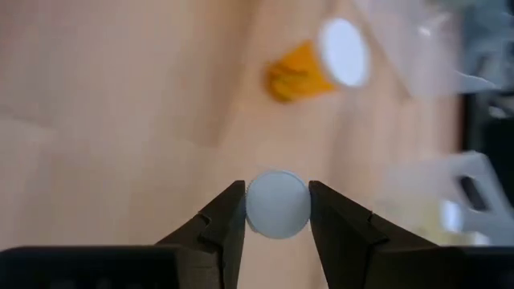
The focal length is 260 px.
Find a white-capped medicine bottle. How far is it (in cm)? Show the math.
Location: (276, 204)
Edge pixels: (278, 170), (278, 238)
Size in pixels = 238 - 170 = 68 px
Physical size ≈ 2.5 cm
Depth = focal length · physical size / size in pixels = 260 · 2.5 / 68 = 9.6 cm
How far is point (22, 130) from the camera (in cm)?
13.1
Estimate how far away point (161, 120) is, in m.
0.168
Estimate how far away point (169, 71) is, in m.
0.174
